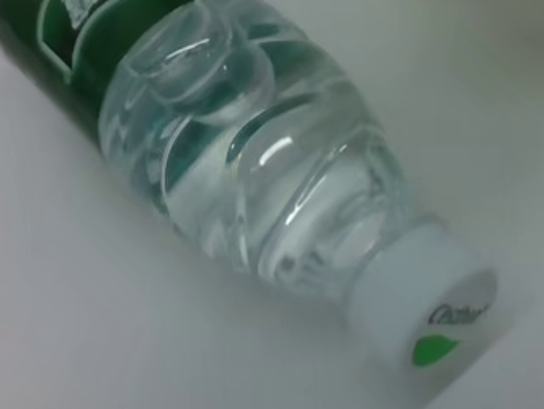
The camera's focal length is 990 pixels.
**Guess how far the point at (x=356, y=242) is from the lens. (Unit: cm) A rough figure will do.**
approx. 21 cm

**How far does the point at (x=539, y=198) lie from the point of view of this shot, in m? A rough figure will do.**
approx. 0.25 m

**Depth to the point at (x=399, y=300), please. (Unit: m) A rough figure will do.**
approx. 0.20 m

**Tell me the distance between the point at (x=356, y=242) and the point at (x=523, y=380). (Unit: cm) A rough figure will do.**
approx. 5 cm

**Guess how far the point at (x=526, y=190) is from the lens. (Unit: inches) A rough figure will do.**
approx. 10 in

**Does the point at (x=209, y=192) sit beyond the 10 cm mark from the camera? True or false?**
true

